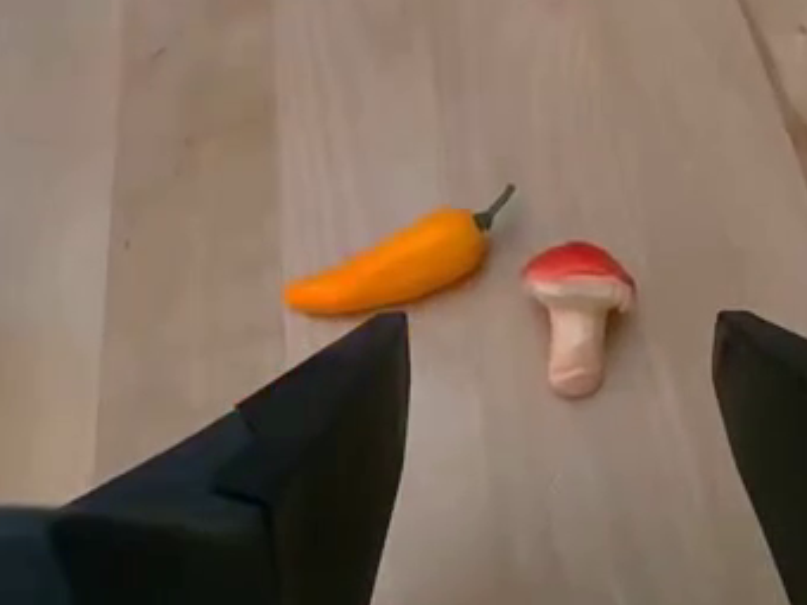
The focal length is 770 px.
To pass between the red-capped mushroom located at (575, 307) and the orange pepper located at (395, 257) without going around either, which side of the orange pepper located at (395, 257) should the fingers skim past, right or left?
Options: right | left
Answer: right
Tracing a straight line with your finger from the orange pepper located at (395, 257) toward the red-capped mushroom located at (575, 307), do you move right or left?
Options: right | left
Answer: right
